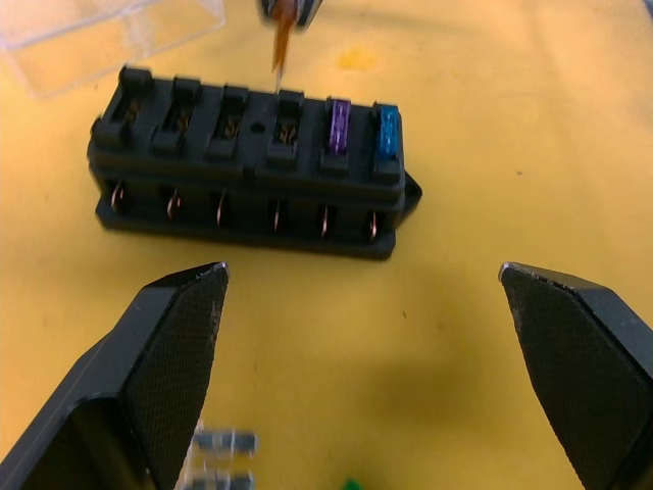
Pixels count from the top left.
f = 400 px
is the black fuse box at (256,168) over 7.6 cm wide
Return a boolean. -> false
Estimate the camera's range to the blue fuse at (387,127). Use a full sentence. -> The blue fuse at (387,127) has a depth from the camera of 13 cm.
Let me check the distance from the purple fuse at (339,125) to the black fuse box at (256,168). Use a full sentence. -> distance from the purple fuse at (339,125) to the black fuse box at (256,168) is roughly 3 cm
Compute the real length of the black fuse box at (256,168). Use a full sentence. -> From one end to the other, the black fuse box at (256,168) is roughly 11 cm.
